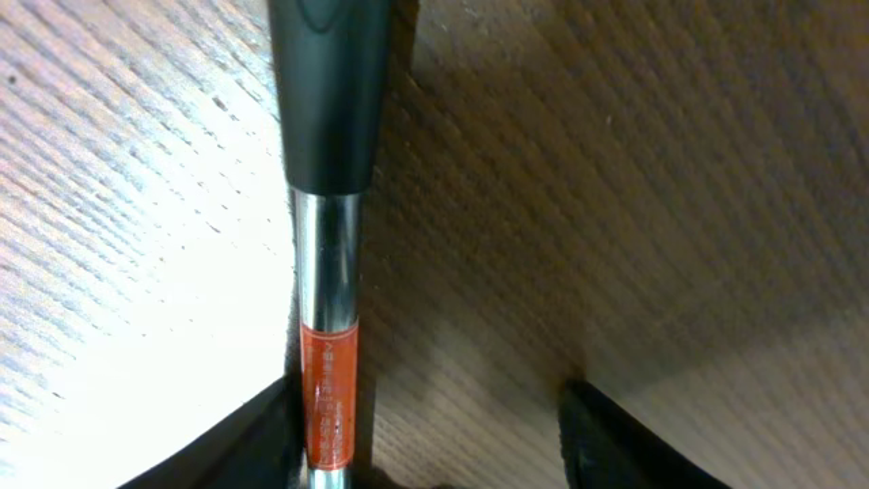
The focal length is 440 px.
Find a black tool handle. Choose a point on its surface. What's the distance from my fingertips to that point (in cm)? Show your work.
Where the fingertips would meet: at (433, 401), depth ≈ 9.5 cm
Black tool handle: at (330, 33), depth ≈ 5.1 cm
Ahead = object depth - fingertip depth = 5.1 - 9.5 = -4.4 cm
Right of the fingertips ≈ -1.1 cm
Down from the fingertips ≈ -5.8 cm
Distance = √(ahead² + right² + down²) = √((-4.4)² + (-1.1)² + (-5.8)²) = 7.4 cm
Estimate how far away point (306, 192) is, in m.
0.062
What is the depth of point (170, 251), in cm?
7.7
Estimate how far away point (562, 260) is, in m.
0.076
